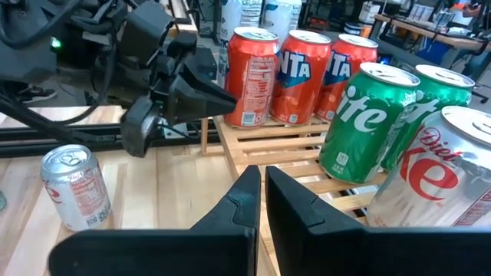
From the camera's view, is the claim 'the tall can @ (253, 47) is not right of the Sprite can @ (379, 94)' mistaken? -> no
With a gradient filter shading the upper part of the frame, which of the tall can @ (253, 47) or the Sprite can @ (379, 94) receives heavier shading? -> the tall can
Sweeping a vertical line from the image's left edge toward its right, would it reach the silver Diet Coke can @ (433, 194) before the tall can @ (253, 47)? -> no
